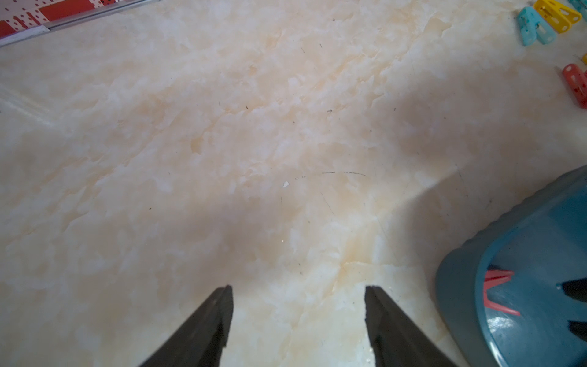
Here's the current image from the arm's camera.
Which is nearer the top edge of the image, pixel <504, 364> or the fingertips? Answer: the fingertips
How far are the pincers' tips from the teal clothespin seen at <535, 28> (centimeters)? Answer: around 43.2 cm
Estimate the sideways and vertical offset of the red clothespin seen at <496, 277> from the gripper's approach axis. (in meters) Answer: 0.181 m right and 0.069 m down
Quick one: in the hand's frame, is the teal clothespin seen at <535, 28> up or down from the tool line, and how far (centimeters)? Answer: 13.4 cm up
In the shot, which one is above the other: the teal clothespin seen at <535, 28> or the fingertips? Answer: the teal clothespin seen at <535, 28>
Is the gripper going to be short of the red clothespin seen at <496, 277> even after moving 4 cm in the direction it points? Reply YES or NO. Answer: YES
